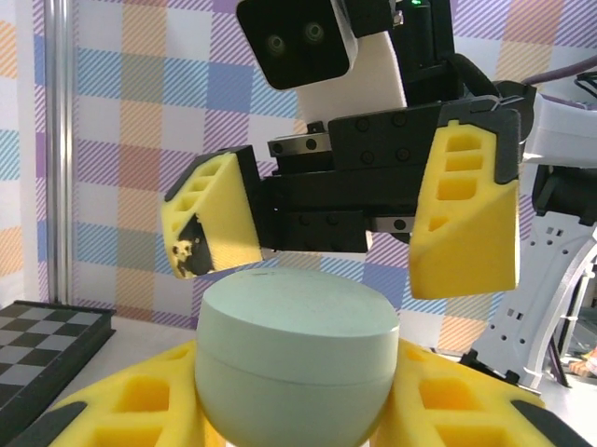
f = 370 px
Does the spot at (191, 265) or the spot at (571, 372) sit farther from the camera?
Answer: spot at (571, 372)
how about the spot at (406, 285), is it farther than 33 centimeters from the camera
Answer: Yes
Give me the range from the camera to the spot at (375, 325). Give it in cm. Digits only.
Answer: 6.6
